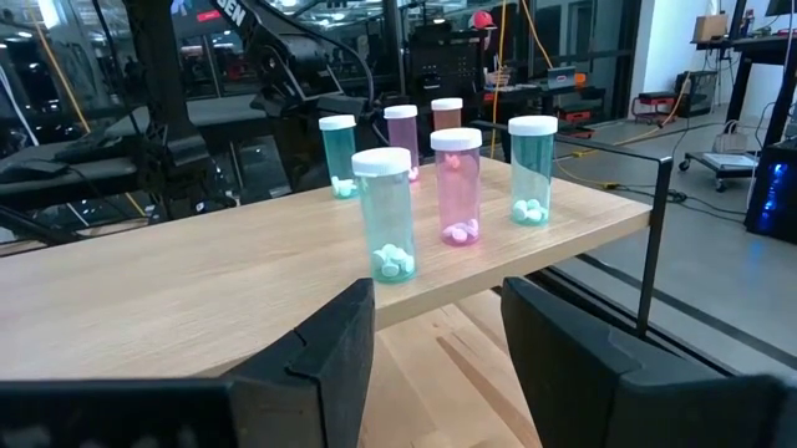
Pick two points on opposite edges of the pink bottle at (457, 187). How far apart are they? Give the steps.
Real span ≈ 2.3 cm
Opposite edges: (437, 187), (480, 187)
Span in the image = 480 - 437 = 43 px
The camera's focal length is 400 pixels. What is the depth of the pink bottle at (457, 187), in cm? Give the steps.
Depth = focal length × real span / span in the image = 400 × 2.3 / 43 = 21.4 cm
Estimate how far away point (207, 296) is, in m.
0.203
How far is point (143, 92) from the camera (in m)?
0.556
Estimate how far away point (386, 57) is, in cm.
358.2
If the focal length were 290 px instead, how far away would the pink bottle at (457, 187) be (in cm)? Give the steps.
Depth = focal length × real span / span in the image = 290 × 2.3 / 43 = 15.5 cm
